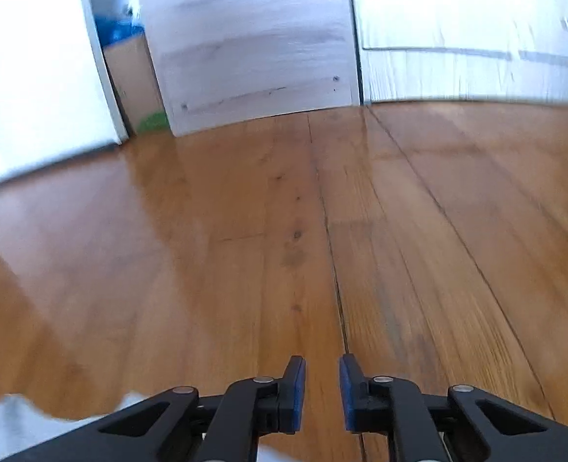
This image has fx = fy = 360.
The camera's distance to point (241, 280) comes out to 33.4 cm.
Between point (546, 305) and point (282, 392), the greater distance from the camera belongs to point (546, 305).
Point (241, 280) and point (371, 150) are 31.3 cm apart.
Measured from the camera, the farther of point (371, 150) and point (63, 381) is point (371, 150).
The 3D distance between point (63, 381) and point (257, 360) comes to 18.2 cm.
